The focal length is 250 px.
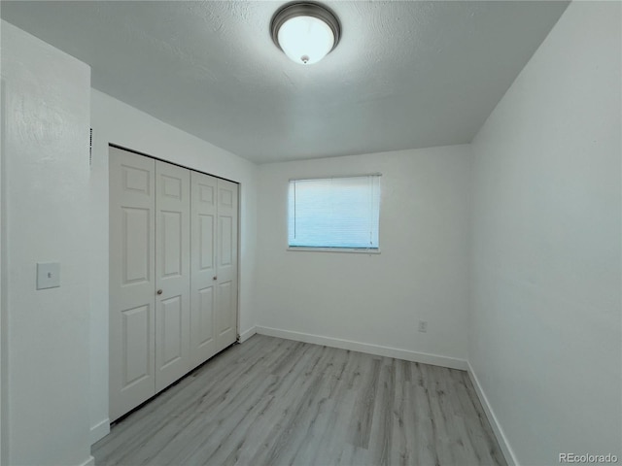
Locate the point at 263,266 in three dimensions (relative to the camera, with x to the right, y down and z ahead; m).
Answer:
(-0.65, 0.46, 3.38)

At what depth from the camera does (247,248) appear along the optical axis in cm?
322

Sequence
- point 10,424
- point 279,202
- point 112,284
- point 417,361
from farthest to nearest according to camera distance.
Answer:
point 279,202 → point 417,361 → point 112,284 → point 10,424

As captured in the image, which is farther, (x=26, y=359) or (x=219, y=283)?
(x=219, y=283)

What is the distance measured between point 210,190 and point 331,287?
5.88 feet

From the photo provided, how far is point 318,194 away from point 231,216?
1.09 m

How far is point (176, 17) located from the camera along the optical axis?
1.05m

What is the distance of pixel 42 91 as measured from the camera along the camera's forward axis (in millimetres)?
1215

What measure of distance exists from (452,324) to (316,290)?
5.02ft

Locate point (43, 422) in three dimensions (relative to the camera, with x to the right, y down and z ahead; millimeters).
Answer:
(-1331, 944, 1222)

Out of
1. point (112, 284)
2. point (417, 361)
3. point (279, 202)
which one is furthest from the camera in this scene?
point (279, 202)

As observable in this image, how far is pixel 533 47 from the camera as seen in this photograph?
119 cm

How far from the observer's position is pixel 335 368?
2.55m

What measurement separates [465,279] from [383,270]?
81 cm

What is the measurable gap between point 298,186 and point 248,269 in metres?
1.28

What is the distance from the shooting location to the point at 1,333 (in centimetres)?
109

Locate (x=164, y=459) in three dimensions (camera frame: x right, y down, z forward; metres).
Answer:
(-0.89, 1.38, 1.50)

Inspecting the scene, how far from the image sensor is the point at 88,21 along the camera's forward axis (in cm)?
108

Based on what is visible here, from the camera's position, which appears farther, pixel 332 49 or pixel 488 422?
pixel 488 422

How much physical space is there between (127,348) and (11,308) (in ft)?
3.01

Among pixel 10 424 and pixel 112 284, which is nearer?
pixel 10 424

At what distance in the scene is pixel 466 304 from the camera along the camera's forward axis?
8.29 ft

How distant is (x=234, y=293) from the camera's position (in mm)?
3070
